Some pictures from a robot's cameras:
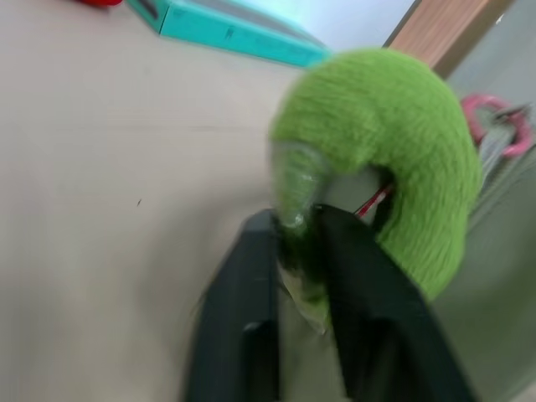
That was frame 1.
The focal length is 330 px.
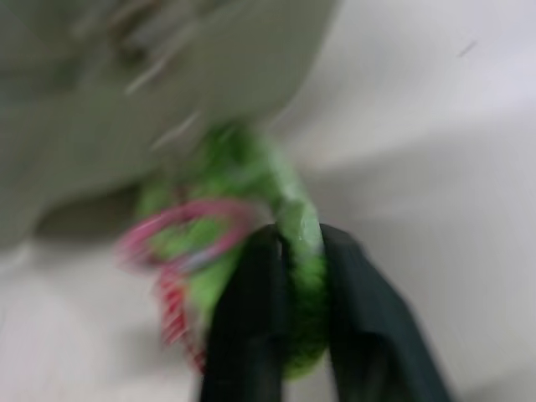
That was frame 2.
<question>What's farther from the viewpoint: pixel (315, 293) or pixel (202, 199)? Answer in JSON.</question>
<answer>{"value": "pixel (202, 199)"}</answer>
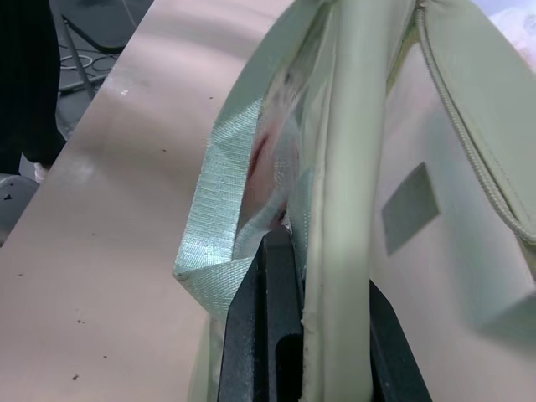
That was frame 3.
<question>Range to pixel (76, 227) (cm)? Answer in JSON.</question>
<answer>{"value_cm": 23.1}</answer>
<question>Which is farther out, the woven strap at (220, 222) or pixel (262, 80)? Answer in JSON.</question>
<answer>{"value": "pixel (262, 80)"}</answer>
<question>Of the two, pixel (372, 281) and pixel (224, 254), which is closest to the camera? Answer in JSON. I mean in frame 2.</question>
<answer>{"value": "pixel (372, 281)"}</answer>
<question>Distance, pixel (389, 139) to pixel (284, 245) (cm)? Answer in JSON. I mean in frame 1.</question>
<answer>{"value_cm": 3.8}</answer>
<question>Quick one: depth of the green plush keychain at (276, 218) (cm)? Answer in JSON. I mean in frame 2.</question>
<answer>{"value_cm": 8.7}</answer>
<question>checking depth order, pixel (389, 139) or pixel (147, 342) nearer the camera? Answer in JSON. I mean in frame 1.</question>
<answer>{"value": "pixel (389, 139)"}</answer>
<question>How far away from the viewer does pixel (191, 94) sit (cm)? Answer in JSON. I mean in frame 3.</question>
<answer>{"value_cm": 35.3}</answer>
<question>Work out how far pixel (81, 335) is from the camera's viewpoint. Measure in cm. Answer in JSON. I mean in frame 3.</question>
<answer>{"value_cm": 19.3}</answer>
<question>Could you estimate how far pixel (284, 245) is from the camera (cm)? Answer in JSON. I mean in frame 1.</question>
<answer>{"value_cm": 9.0}</answer>
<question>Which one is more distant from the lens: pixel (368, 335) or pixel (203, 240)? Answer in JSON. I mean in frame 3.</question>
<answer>{"value": "pixel (203, 240)"}</answer>
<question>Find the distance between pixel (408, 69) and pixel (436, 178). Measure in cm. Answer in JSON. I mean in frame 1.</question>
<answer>{"value_cm": 2.8}</answer>
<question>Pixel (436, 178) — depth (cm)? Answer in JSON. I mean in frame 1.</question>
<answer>{"value_cm": 8.3}</answer>
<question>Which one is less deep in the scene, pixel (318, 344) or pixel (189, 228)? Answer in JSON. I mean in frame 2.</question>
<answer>{"value": "pixel (318, 344)"}</answer>
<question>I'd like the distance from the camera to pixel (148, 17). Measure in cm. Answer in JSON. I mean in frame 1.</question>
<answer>{"value_cm": 44.5}</answer>
